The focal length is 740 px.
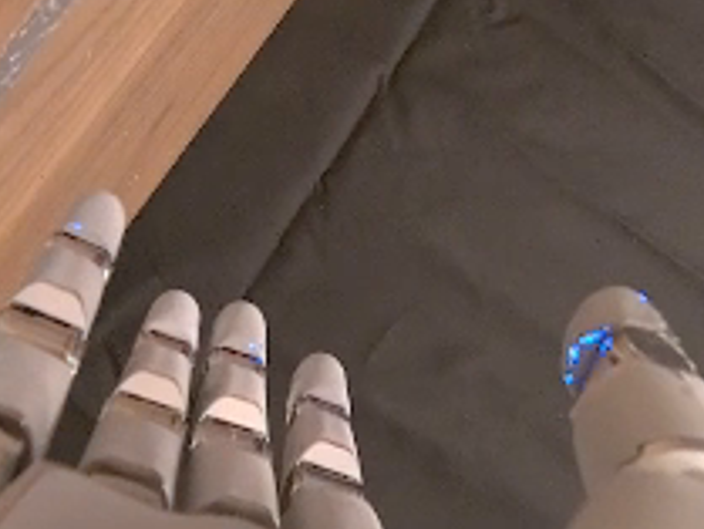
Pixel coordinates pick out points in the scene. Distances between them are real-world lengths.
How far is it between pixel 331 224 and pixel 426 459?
15.1 cm

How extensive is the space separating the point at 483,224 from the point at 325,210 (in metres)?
0.103

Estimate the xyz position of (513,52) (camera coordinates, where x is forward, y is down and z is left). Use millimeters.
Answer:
(507, -123, -99)

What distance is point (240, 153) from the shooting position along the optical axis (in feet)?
1.524

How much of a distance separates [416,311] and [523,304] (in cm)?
7.1

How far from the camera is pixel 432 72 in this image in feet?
1.623

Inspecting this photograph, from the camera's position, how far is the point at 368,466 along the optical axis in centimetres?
46.7

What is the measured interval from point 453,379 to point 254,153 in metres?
0.182

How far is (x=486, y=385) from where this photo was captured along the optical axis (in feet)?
1.599

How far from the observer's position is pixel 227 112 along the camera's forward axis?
46.5cm

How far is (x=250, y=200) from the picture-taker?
464 millimetres

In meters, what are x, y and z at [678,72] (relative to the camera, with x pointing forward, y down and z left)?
(0.530, -0.113, -0.209)

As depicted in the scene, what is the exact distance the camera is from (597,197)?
0.512m

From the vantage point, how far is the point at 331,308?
0.470m

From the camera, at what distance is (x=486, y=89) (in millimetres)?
502

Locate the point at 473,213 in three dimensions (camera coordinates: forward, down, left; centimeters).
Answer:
(49.4, -2.8, -7.4)
